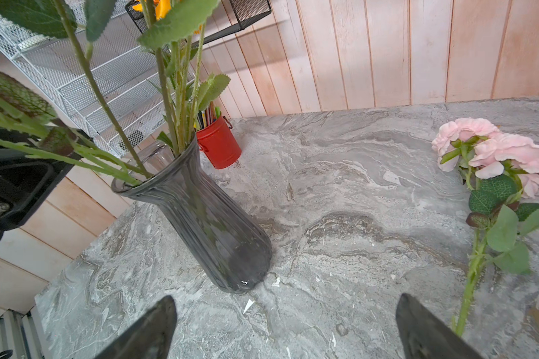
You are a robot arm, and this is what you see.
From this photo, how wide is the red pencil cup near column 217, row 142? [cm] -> 8.5 cm
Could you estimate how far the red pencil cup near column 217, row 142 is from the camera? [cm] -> 58.2 cm
